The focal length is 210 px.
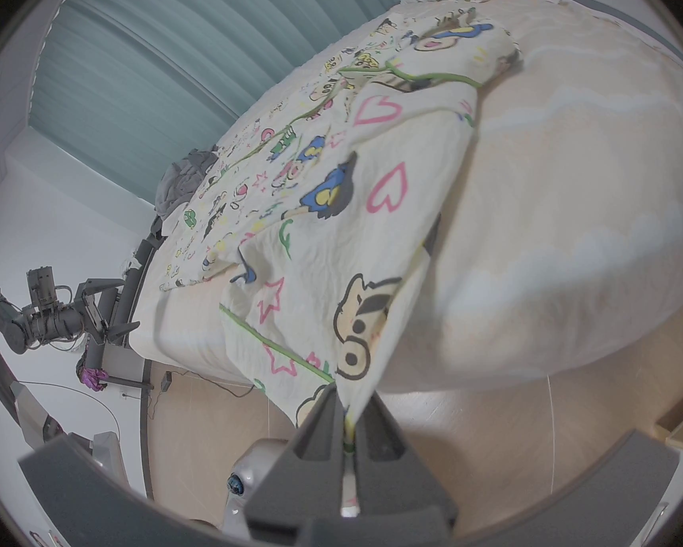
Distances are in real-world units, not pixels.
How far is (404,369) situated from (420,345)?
0.02 metres

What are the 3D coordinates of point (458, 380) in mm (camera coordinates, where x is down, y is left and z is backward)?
(57, -63, -93)

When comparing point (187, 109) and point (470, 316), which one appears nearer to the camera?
point (470, 316)

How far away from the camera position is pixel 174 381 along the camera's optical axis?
117.5 cm

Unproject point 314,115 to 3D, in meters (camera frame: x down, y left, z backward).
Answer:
(-0.182, 0.031, -0.201)

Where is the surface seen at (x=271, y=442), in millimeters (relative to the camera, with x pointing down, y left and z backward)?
(343, 144, -334)

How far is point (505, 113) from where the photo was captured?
7.0 centimetres

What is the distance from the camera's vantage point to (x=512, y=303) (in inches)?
2.40

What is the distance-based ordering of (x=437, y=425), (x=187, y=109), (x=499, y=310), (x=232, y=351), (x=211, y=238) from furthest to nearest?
1. (x=187, y=109)
2. (x=437, y=425)
3. (x=211, y=238)
4. (x=232, y=351)
5. (x=499, y=310)

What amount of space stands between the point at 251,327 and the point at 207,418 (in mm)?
1180

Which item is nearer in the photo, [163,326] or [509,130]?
[509,130]

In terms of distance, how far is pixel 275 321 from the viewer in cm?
11.1

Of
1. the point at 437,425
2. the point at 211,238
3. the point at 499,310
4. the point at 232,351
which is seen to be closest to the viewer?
the point at 499,310

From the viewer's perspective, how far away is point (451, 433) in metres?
0.33

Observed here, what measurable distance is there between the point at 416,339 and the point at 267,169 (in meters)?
0.23

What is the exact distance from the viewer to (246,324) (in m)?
0.12

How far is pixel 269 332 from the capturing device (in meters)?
0.11

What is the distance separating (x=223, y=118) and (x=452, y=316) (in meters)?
1.98

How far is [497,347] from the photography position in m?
0.07

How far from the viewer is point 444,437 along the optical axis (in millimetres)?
335

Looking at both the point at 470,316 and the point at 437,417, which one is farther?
the point at 437,417

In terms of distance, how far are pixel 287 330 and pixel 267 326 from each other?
0.49 inches

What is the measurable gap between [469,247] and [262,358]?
12.0 centimetres
